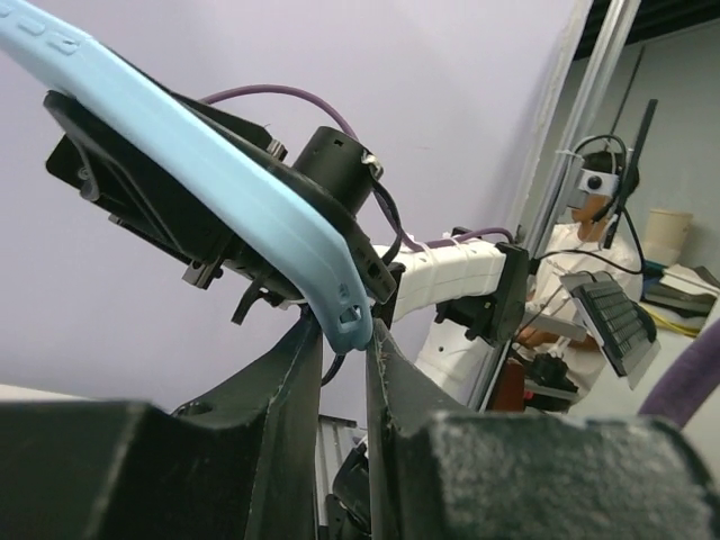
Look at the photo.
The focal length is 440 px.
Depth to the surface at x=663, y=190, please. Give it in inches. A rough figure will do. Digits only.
109

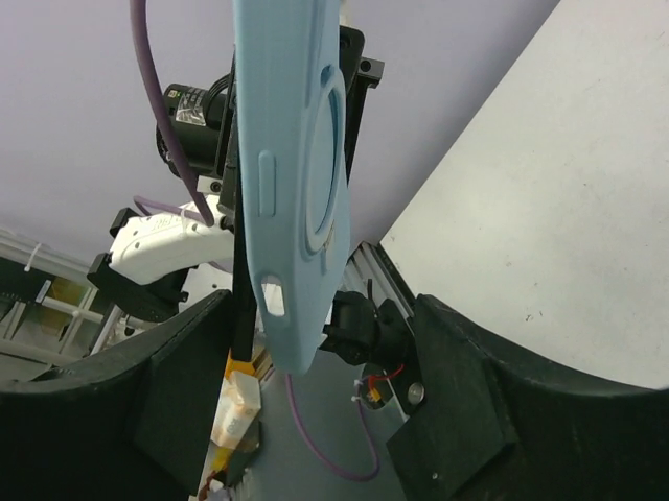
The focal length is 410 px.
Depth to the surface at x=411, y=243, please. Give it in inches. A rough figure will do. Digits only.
29

